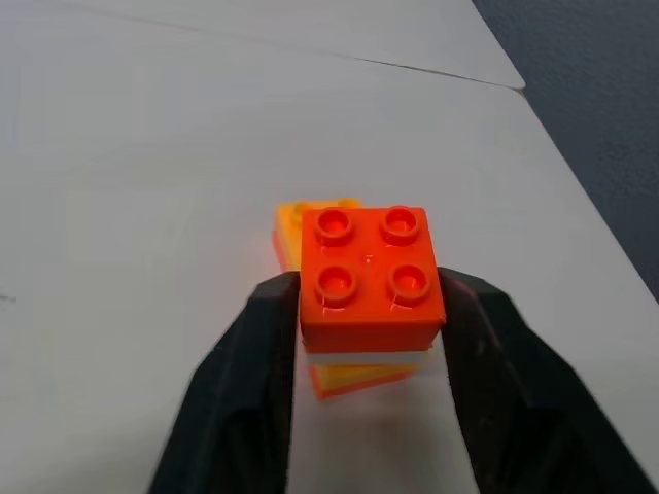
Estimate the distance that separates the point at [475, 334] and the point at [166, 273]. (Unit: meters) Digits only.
0.113
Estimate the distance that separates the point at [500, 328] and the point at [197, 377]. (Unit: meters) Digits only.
0.051
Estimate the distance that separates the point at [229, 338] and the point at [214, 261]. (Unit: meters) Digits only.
0.090
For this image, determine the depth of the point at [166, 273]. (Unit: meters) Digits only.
0.149
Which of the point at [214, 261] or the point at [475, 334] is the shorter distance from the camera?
point at [475, 334]
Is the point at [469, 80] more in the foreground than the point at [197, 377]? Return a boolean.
false
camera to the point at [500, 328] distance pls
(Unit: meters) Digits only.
0.070
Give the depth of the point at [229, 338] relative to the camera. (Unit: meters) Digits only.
0.071
